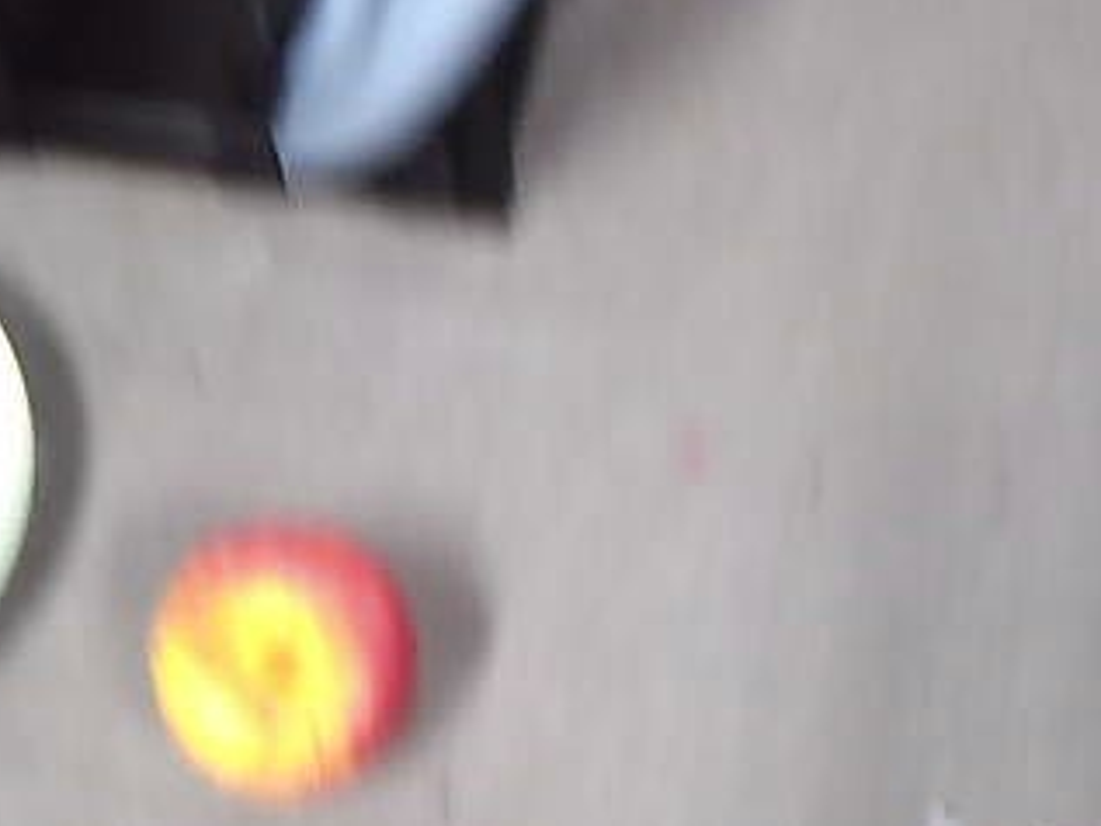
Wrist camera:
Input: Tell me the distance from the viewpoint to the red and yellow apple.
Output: about 396 mm
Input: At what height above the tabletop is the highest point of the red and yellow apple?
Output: about 63 mm
